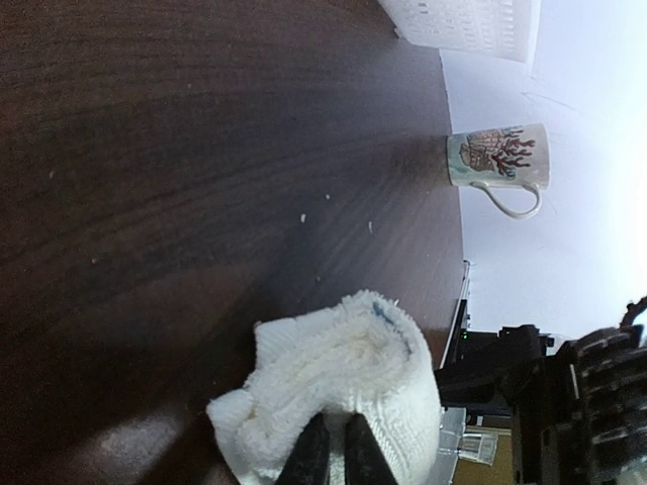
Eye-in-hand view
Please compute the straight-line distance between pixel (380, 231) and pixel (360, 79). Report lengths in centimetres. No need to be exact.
9 cm
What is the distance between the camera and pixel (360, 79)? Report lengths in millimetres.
176 mm
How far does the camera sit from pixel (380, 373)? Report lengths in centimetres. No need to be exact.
9 cm
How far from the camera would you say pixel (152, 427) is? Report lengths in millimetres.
68 mm
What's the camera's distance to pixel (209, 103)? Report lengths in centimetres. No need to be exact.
8 cm
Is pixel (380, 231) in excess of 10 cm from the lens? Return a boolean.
true
